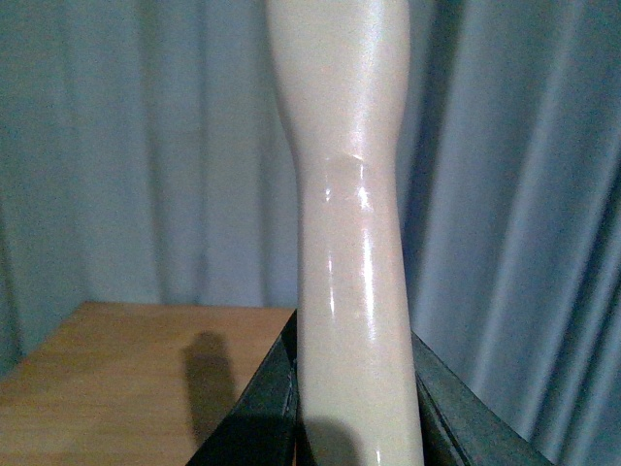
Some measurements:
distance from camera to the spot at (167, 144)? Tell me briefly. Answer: Looks like 0.598 metres.
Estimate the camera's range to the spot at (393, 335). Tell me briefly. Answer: Depth: 0.075 metres.
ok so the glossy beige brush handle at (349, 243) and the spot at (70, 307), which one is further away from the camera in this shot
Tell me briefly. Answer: The spot at (70, 307), I'd say.
